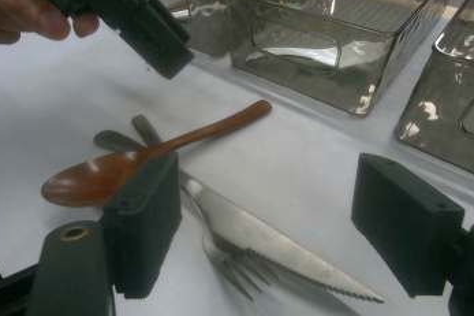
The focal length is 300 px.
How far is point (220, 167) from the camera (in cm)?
22.6
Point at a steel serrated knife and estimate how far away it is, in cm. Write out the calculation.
Position in the image: (235, 223)
Endpoints: (268, 259), (283, 234)
Apparent span = √((283 − 268)² + (259 − 234)²) = 29 px
Actual span ≈ 1.6 cm
Depth = focal length × actual span ÷ apparent span = 300 × 1.6 ÷ 29 = 16.6 cm
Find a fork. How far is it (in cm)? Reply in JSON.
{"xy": [231, 260], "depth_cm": 17.3}
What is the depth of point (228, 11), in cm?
27.1
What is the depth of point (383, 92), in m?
0.266
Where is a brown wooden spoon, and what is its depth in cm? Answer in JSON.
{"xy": [86, 183], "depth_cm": 18.5}
